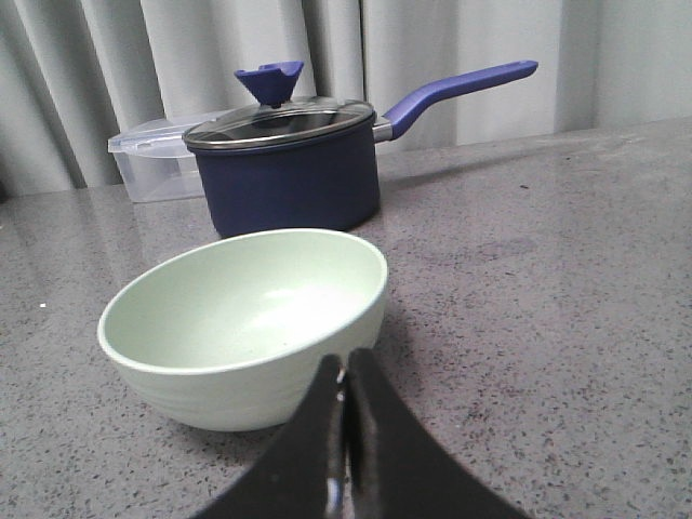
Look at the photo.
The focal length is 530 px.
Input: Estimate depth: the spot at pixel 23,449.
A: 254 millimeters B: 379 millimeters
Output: A
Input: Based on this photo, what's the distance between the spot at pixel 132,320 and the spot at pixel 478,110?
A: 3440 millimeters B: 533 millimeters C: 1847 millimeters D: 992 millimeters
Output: B
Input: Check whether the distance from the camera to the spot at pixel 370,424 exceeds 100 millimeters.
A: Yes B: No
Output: B
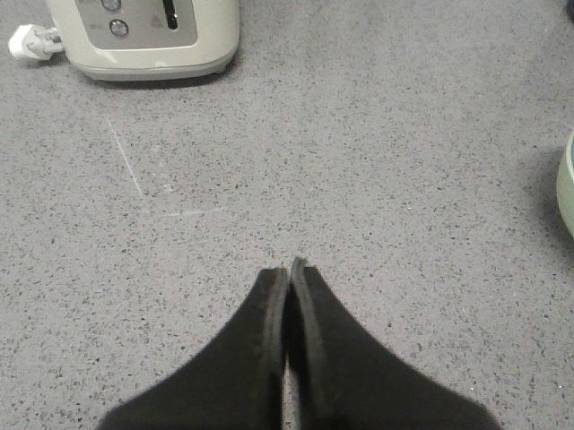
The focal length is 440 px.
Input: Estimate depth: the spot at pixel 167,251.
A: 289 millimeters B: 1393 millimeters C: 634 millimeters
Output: A
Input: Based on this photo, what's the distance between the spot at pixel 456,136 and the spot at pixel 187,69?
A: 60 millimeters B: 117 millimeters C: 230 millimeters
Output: C
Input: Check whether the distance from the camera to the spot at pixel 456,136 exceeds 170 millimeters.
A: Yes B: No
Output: A
